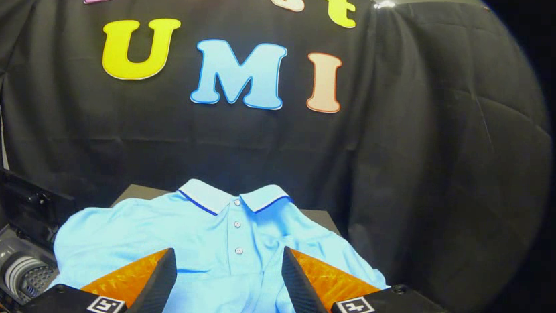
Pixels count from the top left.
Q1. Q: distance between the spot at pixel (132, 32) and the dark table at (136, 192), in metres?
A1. 0.772 metres

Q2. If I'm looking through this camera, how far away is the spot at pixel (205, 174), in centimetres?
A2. 85.4 centimetres

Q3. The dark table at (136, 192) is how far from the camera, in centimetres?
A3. 31.4 centimetres

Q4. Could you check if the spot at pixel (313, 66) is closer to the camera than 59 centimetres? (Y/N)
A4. N

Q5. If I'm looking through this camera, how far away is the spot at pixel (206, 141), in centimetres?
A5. 81.9 centimetres

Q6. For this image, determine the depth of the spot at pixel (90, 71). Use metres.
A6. 0.562 metres

